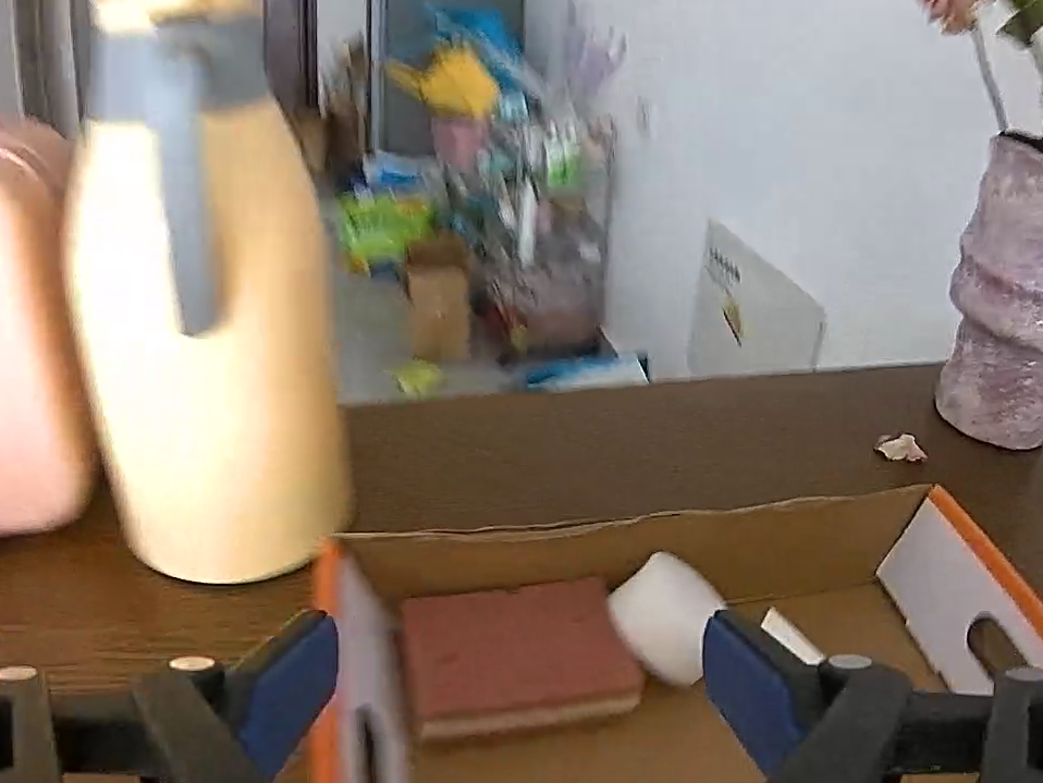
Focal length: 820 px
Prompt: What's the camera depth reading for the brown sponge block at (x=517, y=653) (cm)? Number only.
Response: 35.9

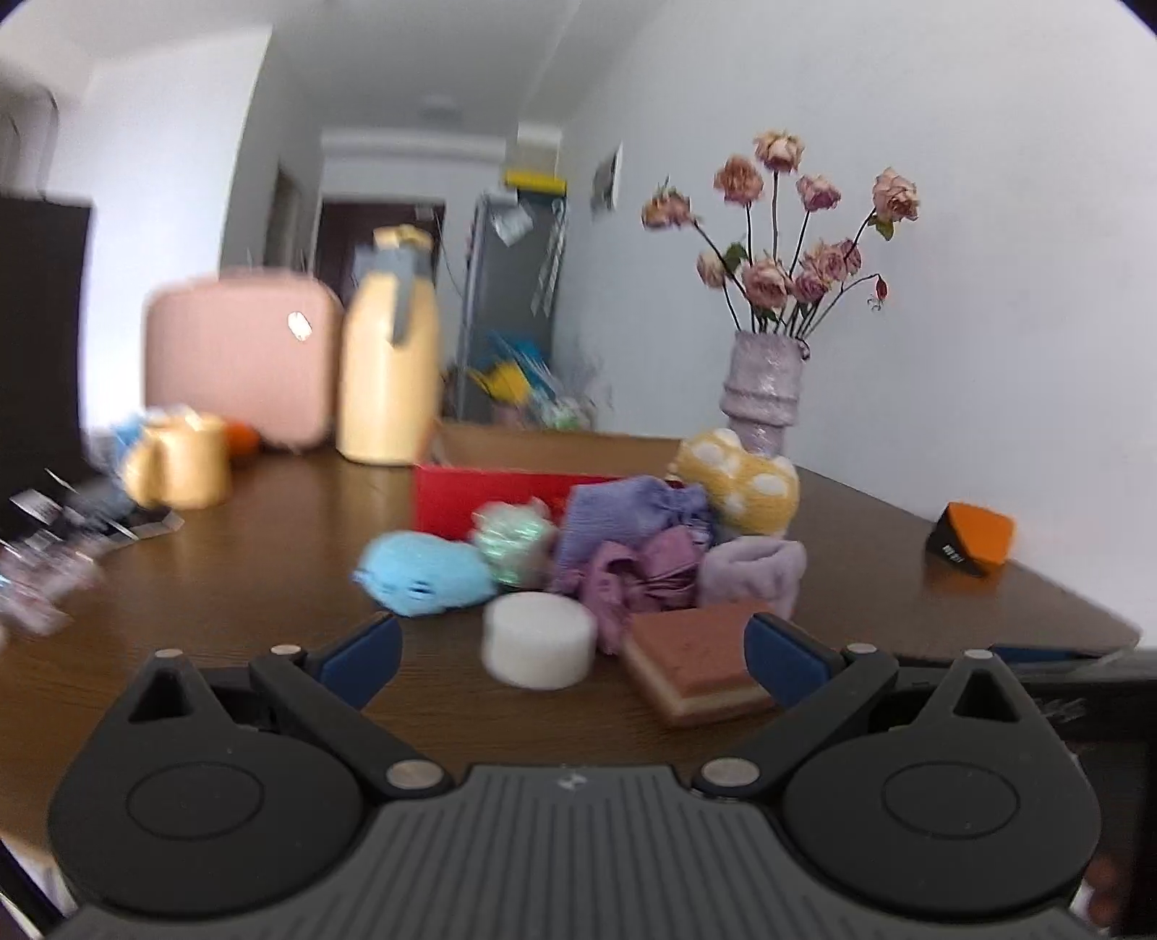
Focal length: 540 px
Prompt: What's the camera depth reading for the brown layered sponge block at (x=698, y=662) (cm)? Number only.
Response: 25.7

